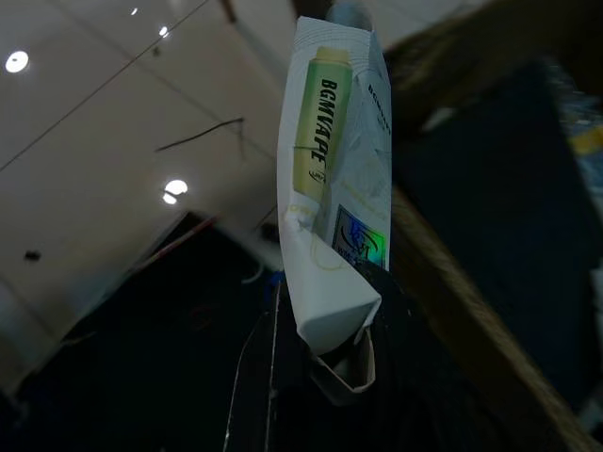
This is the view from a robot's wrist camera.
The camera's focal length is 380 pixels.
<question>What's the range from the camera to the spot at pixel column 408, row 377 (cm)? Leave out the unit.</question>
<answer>6.2</answer>
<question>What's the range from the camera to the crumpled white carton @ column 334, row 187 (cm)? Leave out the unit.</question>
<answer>9.7</answer>
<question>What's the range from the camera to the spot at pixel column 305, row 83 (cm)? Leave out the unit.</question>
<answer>10.3</answer>
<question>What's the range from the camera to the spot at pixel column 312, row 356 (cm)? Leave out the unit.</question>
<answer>6.7</answer>
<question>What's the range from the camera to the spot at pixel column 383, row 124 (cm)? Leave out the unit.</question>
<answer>12.3</answer>
